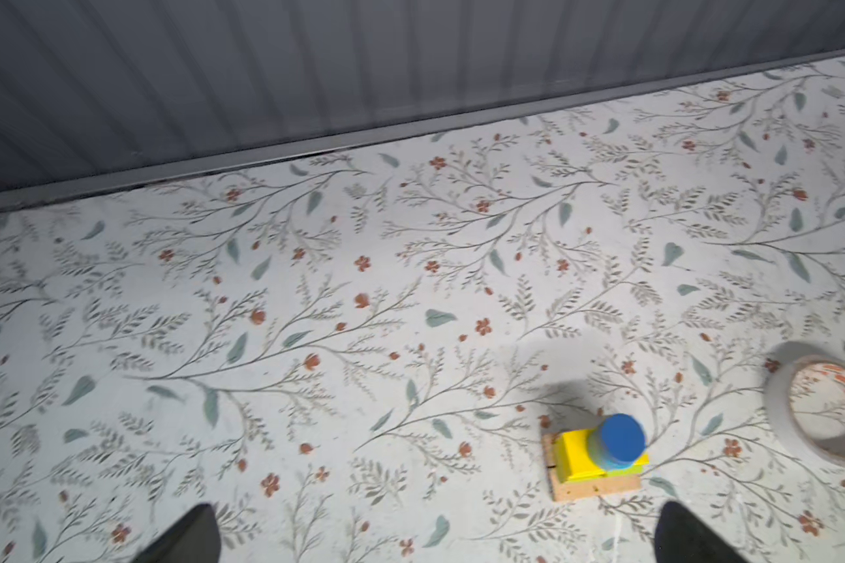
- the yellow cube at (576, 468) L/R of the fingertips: Right
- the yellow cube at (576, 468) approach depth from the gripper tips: 7.0 in
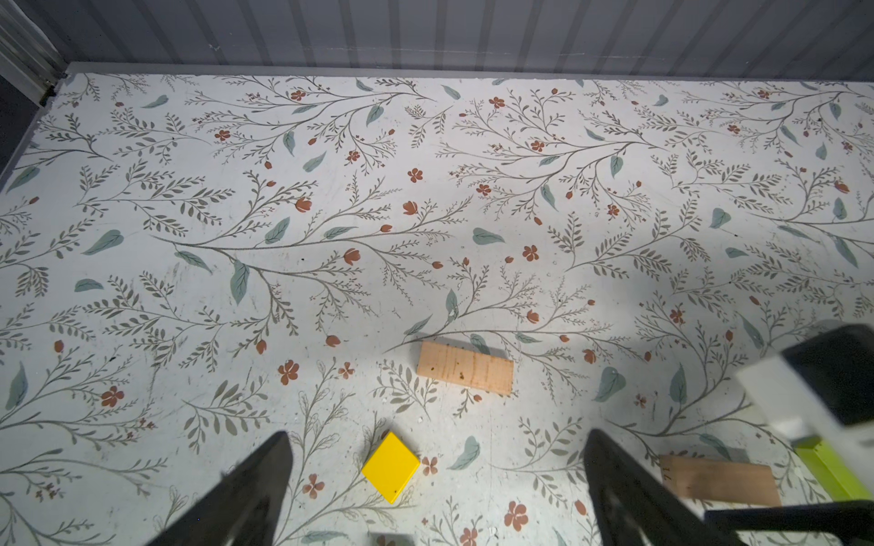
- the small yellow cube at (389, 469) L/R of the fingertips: Left
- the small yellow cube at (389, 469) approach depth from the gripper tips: 2.9 in
